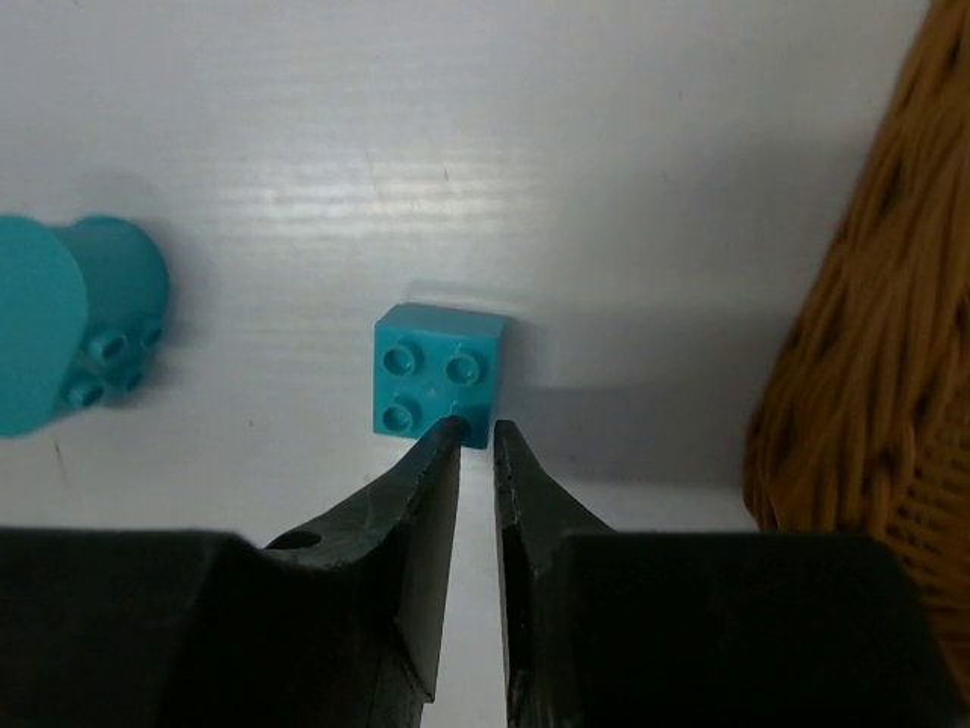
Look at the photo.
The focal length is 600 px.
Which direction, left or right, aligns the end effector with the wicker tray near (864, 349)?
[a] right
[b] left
a

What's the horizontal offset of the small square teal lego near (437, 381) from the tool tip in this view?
1.0cm to the left.

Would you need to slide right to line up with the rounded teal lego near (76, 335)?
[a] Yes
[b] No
b

